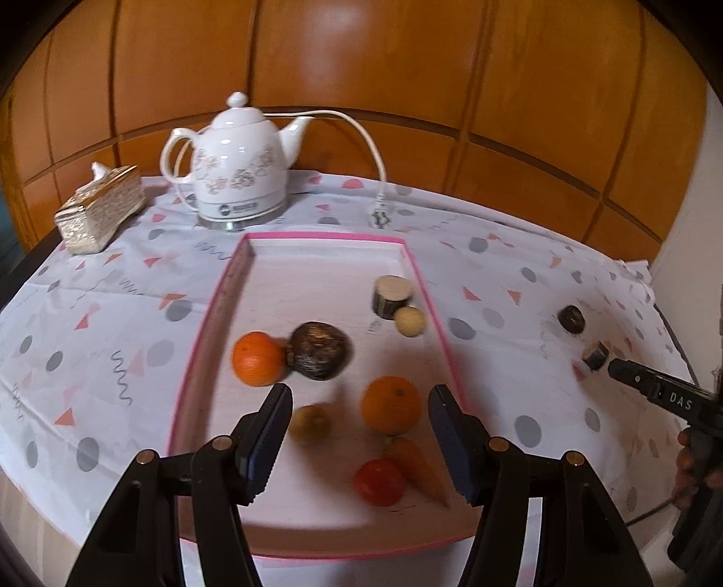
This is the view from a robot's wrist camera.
In terms of distance to the camera, between the red tomato and the small yellowish fruit at (310, 423) the larger belongs to the small yellowish fruit.
The width across the pale ball works out to 1.1 in.
Looking at the white kettle and the dark brown fruit at (322, 351), what sits nearer the lens is the dark brown fruit.
Between the carrot and the pink-rimmed white tray, the object deeper in the scene is the pink-rimmed white tray.
